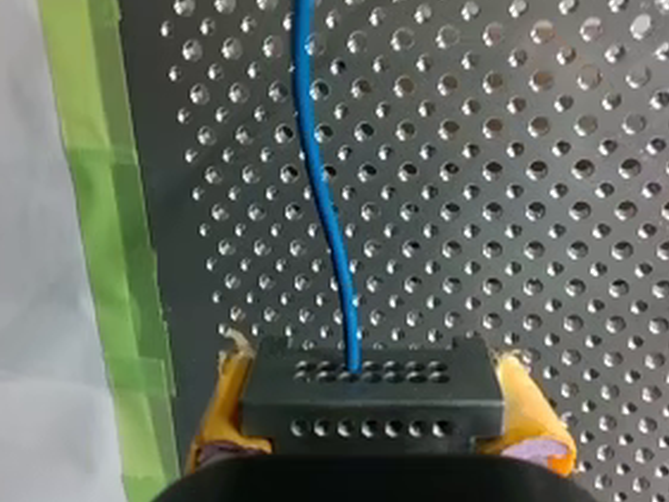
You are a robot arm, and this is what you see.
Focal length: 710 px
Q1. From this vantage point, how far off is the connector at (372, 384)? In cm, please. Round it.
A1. 11 centimeters

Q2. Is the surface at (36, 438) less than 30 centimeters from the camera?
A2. Nope

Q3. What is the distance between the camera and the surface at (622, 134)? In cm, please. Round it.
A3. 32 centimeters

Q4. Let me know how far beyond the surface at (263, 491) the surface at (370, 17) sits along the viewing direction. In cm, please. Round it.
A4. 24 centimeters

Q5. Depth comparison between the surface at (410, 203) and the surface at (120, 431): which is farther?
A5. The surface at (120, 431)

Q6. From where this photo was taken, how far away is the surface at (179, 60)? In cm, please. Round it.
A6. 35 centimeters

